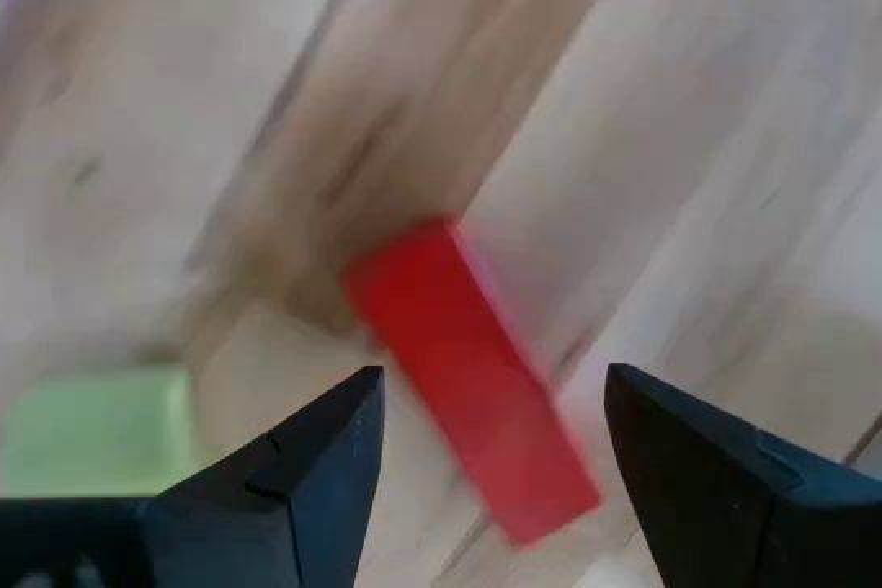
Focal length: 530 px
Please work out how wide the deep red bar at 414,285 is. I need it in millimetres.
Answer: Roughly 24 mm.
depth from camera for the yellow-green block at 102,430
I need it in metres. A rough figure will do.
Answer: The depth is 0.11 m.
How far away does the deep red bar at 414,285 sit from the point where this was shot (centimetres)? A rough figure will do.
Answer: Roughly 11 cm from the viewpoint.
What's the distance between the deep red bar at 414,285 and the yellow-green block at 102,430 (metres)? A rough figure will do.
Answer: Close to 0.08 m.
